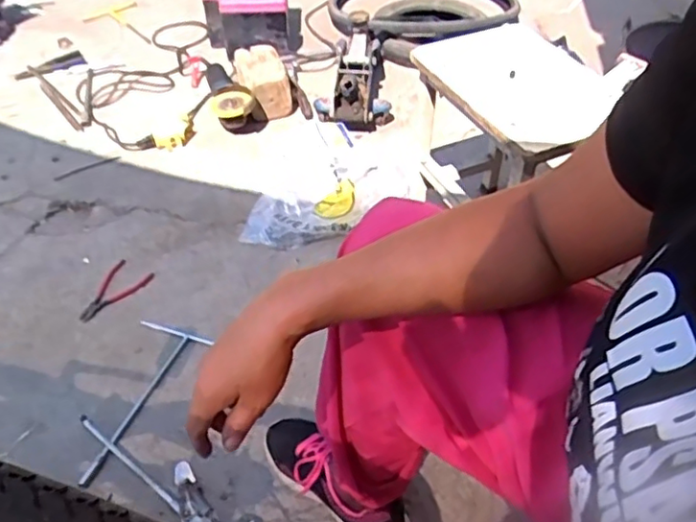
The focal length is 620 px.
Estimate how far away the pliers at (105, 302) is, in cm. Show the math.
Opposite edges: (79, 319), (154, 273)
Actual size parallel to the image plane: about 16.3 cm
Size in pixels = sqrt((154 - 79)^2 + (319 - 273)^2) = 88 px
Distance from the camera = focal length * actual size / size in pixels = 620 * 16.3 / 88 = 114.8 cm
